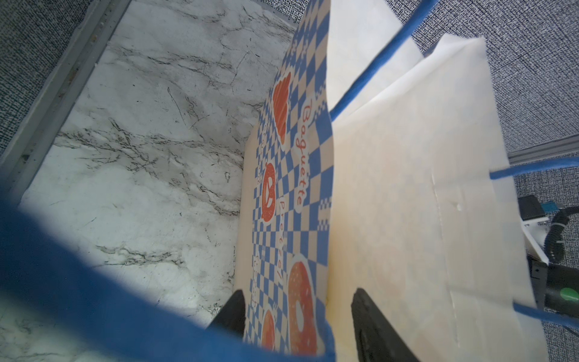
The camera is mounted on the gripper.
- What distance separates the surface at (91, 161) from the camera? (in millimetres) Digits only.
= 254
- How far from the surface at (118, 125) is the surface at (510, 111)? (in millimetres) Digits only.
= 895
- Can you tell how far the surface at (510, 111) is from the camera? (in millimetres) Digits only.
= 564
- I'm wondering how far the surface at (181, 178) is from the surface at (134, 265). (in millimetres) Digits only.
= 117
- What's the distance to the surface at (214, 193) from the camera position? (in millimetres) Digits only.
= 308
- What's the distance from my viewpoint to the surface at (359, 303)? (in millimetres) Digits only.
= 82
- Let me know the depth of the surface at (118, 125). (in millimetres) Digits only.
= 272
